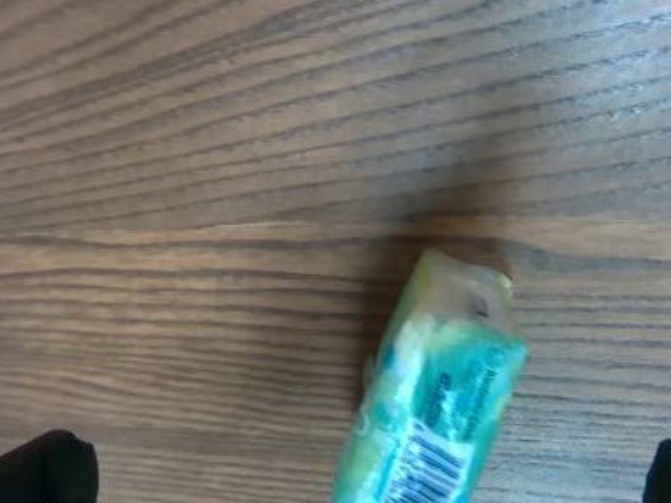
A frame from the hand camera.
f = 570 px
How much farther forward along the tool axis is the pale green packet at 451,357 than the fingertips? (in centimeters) 2.8
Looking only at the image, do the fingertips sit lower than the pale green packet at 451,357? yes
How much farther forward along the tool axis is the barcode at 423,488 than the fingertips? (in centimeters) 2.4
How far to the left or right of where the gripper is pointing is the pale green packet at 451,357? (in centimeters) 1.9 right
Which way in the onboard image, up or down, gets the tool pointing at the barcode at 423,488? down
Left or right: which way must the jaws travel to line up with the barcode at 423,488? right
